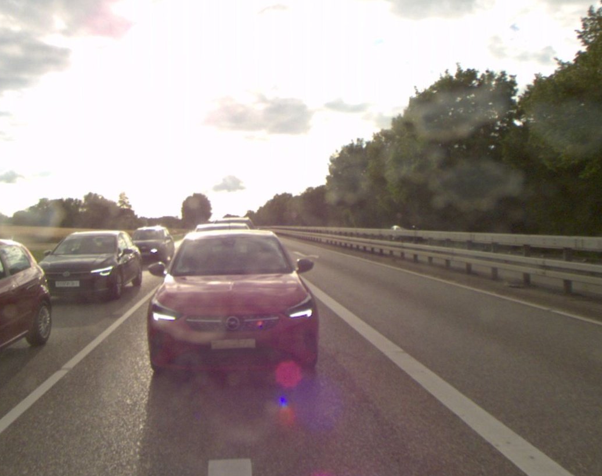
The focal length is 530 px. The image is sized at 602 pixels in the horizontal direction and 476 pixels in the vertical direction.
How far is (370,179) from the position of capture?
60.9 m

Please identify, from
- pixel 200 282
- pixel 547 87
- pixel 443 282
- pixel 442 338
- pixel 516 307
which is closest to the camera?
pixel 200 282

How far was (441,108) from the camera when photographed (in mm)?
43402

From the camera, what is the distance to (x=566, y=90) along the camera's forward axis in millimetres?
23378

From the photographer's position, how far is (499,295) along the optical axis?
36.8ft

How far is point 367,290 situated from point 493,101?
109ft

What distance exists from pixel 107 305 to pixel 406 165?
1564 inches

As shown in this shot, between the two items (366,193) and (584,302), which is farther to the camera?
(366,193)

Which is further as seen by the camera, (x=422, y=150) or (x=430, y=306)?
(x=422, y=150)

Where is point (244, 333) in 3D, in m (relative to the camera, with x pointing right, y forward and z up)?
(-0.55, 4.68, -0.85)

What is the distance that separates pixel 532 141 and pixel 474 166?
10.4 m

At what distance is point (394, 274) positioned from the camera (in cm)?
1629

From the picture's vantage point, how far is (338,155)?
74.5 metres

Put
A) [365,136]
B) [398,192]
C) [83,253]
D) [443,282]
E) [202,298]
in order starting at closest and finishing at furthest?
[202,298] → [83,253] → [443,282] → [398,192] → [365,136]

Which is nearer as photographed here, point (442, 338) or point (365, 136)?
point (442, 338)

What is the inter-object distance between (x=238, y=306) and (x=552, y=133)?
23.1 m

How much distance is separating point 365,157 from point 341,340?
61.7 metres

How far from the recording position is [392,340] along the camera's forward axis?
755 cm

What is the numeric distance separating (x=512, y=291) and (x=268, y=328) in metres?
7.94

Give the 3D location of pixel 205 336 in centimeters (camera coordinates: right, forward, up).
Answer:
(-88, 458, -86)

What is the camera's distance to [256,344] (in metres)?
4.76

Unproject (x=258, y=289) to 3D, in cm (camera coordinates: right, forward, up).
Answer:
(-51, 570, -56)

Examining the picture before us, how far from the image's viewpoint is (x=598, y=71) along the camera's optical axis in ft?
84.1
